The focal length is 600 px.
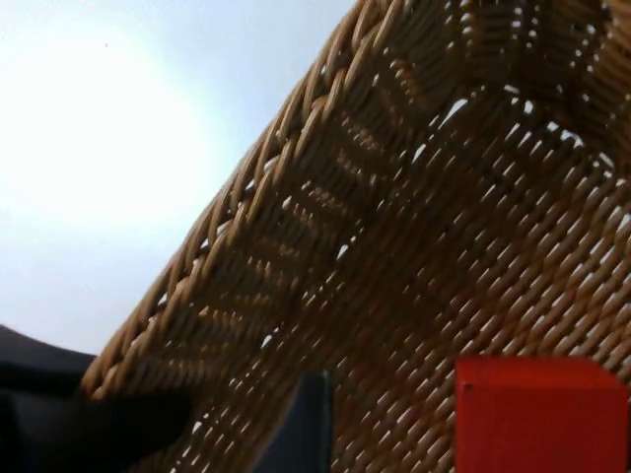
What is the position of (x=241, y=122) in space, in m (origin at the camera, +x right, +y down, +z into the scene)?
(-0.049, -0.087, 0.399)

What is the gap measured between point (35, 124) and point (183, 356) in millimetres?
306

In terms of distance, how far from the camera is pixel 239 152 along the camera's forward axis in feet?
1.28

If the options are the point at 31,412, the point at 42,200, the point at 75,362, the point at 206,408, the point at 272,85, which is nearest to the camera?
the point at 31,412

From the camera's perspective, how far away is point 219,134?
1.318ft

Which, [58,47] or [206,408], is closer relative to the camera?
[206,408]

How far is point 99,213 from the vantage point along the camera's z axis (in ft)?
1.37

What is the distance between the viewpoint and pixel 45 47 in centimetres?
46.0

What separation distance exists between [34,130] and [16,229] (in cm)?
7.5

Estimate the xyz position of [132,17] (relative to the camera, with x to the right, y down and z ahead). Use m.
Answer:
(-0.132, -0.173, 0.442)

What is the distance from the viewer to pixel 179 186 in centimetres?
40.3

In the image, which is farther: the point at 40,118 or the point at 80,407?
the point at 40,118

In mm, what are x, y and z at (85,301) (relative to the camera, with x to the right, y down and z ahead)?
(-153, 32, 405)

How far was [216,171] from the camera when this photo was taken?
397 millimetres

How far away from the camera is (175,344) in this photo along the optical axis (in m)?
0.21

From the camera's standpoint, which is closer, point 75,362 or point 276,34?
point 75,362

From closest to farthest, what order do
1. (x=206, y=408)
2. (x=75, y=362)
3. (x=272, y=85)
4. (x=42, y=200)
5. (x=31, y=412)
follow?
(x=31, y=412) < (x=75, y=362) < (x=206, y=408) < (x=272, y=85) < (x=42, y=200)

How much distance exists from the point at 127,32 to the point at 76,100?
62 millimetres

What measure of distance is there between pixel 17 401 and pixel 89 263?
24.1 centimetres

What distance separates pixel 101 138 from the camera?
0.43 meters

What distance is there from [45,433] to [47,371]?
2.7cm

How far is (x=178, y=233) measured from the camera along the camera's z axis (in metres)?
0.39

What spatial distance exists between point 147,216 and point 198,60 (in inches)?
4.48
